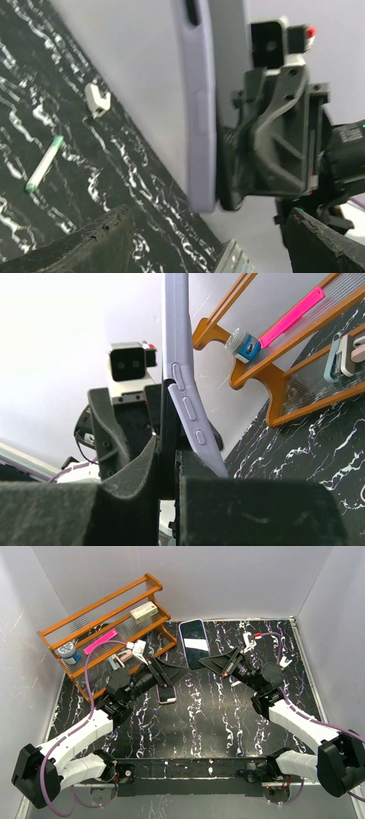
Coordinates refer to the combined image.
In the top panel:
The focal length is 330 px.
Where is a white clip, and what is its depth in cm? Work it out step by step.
Position in the image: (97, 99)
Edges: (94, 83), (103, 114)
Apparent size = √((103 − 94)² + (114 − 83)²) = 32 px
Actual size ≈ 6.6 cm
Distance from the camera = focal length × actual size / apparent size = 330 × 6.6 / 32 = 68.1 cm
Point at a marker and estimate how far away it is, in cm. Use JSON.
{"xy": [43, 164], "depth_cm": 47.4}
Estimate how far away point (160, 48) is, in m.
0.73
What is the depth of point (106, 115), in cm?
67.6
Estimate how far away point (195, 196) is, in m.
0.15
